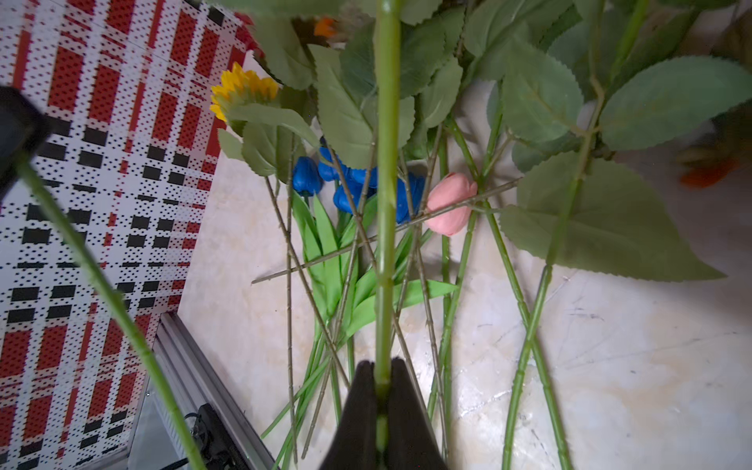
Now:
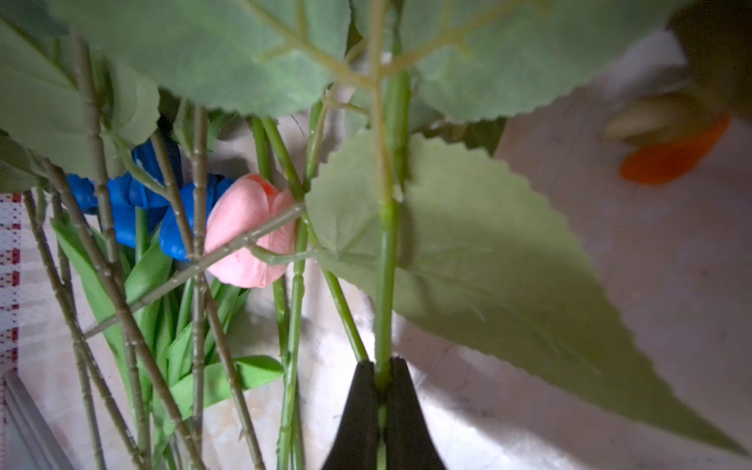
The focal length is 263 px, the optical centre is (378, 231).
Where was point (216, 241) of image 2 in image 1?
[439, 204]
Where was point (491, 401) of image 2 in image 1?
[597, 308]
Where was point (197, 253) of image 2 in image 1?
[421, 210]
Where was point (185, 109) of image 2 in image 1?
[423, 135]
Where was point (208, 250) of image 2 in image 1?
[433, 209]
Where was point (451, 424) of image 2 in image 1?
[568, 324]
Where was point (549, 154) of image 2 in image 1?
[639, 171]
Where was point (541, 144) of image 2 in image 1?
[635, 165]
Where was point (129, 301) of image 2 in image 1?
[344, 244]
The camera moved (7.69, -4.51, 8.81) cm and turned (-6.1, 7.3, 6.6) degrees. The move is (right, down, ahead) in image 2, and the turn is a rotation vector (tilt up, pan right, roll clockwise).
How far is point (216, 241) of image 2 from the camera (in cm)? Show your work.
Same point in image 1: (439, 204)
Lens distortion: small
Corrected for the turn = (439, 204) rotated by (6.1, -7.3, -6.6) degrees = (400, 171)
Shift in x = 400 - 216 = 184 px
Pixels from centre = 400 - 378 = 22 px
Depth = (focal length * move right - pixels from centre * move ahead) / shift = (263 * 7.69 - 22 * 8.81) / 184 = (2022.47 - 193.82) / 184 = 1828.65 / 184 = 9.9 cm
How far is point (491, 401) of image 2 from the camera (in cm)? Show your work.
Same point in image 1: (597, 308)
Lens distortion: small, but non-square pixels can throw off triangulation
Estimated depth: about 9.4 cm
